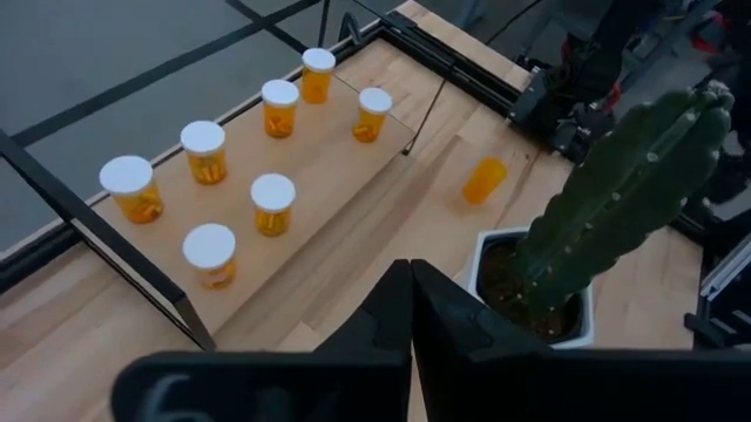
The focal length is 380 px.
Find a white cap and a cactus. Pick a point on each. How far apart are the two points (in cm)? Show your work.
White cap: at (272, 188), depth ≈ 39.5 cm
Cactus: at (650, 163), depth ≈ 22.5 cm
Offset across the image ≈ 27.2 cm
Depth offset = 39.5 − 22.5 = 17.0 cm
Total distance = √(offset across the image² + depth offset²) = √(27.2² + 17.0²) = 32.1 cm
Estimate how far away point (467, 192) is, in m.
0.599
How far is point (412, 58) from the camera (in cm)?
76.6
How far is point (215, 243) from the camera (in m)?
0.348
